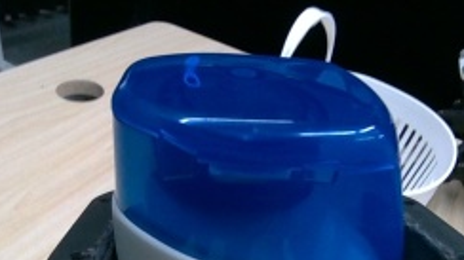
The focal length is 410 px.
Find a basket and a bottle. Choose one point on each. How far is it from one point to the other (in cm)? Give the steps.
Basket: at (428, 148), depth ≈ 30.3 cm
Bottle: at (257, 204), depth ≈ 6.2 cm
Offset in the image plane ≈ 15.4 cm
Depth offset = 30.3 - 6.2 = 24.1 cm
Distance = √(offset in the image plane² + depth offset²) = √(15.4² + 24.1²) = 28.6 cm
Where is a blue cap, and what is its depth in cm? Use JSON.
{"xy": [257, 160], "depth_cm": 6.0}
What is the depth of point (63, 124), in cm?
38.9
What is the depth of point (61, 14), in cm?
220.7
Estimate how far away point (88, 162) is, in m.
0.355
